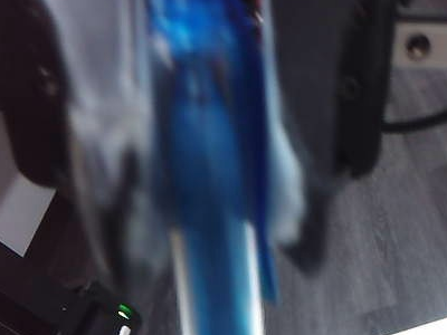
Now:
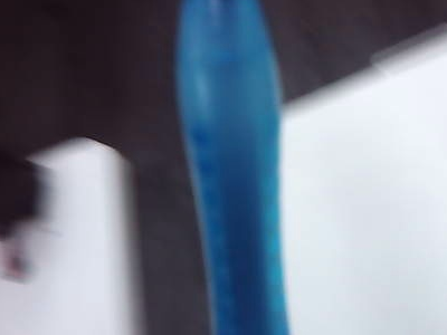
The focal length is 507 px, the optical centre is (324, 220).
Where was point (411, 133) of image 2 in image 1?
out of view
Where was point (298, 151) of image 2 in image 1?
out of view
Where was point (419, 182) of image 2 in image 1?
out of view
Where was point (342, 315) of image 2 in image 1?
out of view
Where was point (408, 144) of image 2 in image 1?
out of view
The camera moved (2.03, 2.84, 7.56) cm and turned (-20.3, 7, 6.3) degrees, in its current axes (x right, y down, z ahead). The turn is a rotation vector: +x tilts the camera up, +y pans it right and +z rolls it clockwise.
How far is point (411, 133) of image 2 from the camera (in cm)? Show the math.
Same point in image 1: out of view, so can't triangulate
Depth by eye ≈ 47.4 cm
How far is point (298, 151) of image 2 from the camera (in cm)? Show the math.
Same point in image 1: out of view, so can't triangulate
Depth by eye ≈ 50.3 cm
